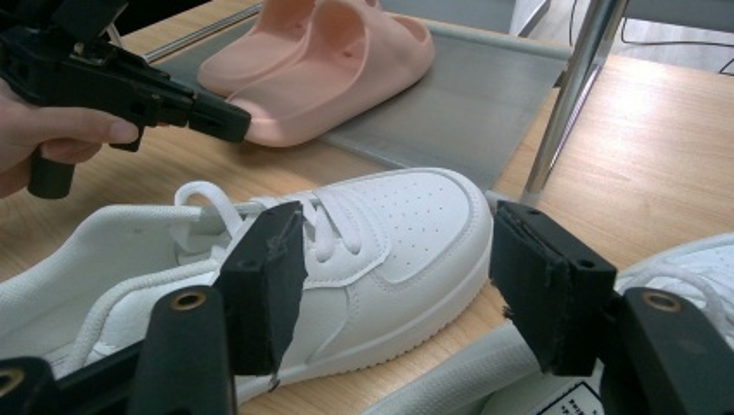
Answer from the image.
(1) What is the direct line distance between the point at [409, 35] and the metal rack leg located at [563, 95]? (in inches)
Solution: That's roughly 8.3 inches.
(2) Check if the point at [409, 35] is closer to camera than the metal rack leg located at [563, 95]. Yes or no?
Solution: no
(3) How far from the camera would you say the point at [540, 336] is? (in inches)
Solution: Depth: 3.2 inches.
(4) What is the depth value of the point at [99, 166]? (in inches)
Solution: Roughly 13.0 inches.
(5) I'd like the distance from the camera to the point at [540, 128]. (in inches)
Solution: Close to 12.9 inches.
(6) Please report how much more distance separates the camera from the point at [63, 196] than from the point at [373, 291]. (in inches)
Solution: Estimated 4.0 inches.
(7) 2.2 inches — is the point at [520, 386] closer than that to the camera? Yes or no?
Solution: no
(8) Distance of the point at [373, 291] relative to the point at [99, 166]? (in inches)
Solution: It comes to 11.8 inches.
